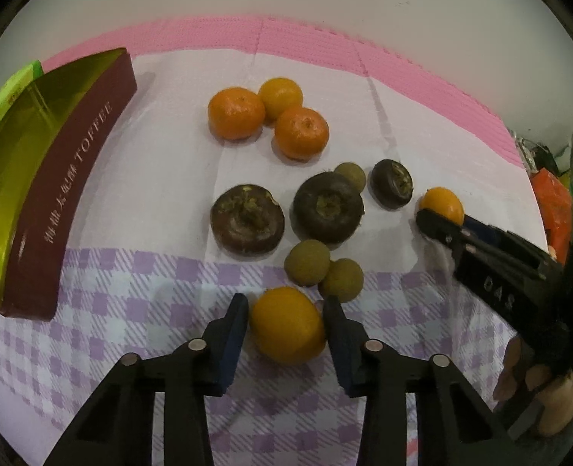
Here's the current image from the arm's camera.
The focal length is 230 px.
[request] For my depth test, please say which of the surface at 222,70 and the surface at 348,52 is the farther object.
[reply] the surface at 348,52
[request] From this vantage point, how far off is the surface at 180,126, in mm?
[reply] approximately 166 millimeters
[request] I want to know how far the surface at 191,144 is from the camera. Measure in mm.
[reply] approximately 163 millimeters
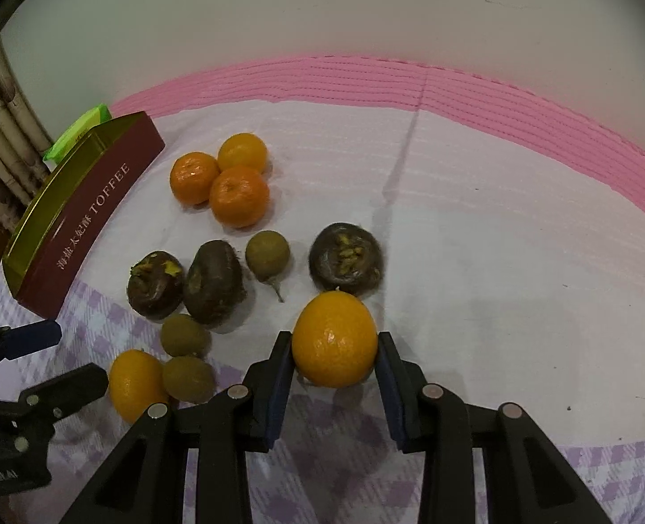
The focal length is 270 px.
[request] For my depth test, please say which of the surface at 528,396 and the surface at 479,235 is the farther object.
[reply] the surface at 479,235
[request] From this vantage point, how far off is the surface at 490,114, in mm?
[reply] approximately 240 millimeters
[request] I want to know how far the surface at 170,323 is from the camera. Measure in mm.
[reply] approximately 137 millimeters
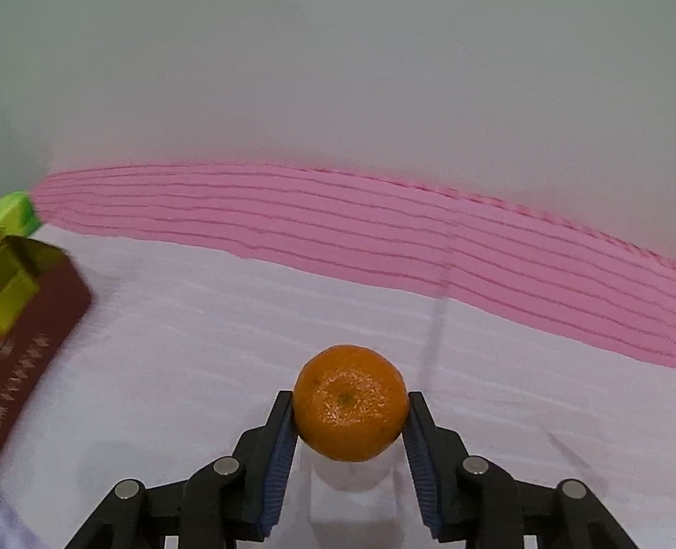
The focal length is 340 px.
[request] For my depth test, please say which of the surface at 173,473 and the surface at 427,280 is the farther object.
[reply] the surface at 427,280
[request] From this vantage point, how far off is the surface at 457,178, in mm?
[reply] approximately 337 millimeters
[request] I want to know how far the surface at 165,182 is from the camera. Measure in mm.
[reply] approximately 368 millimeters
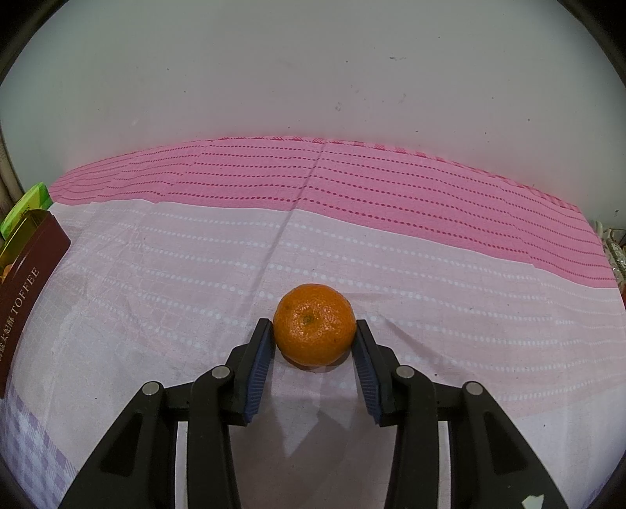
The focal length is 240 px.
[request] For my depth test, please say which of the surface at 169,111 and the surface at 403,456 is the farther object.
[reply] the surface at 169,111
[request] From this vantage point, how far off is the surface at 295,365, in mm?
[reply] approximately 126 millimeters
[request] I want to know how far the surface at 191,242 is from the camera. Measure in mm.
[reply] approximately 185 millimeters
